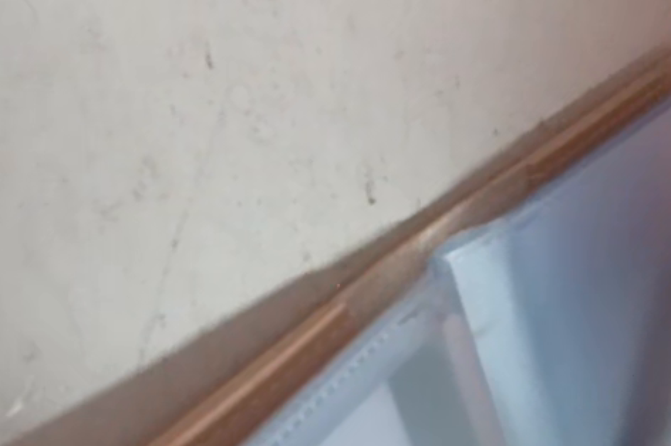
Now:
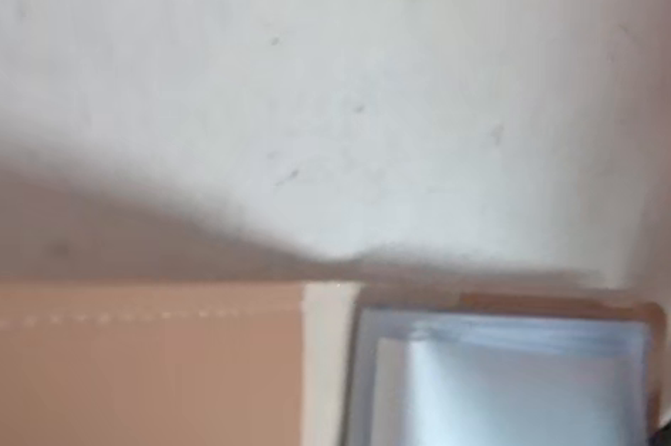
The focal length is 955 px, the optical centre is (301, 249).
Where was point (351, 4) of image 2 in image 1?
out of view
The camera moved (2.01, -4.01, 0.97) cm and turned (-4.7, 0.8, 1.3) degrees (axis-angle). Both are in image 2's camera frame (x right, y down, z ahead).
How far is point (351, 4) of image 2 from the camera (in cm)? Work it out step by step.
Same point in image 1: out of view, so can't triangulate
Depth ≈ 12.7 cm
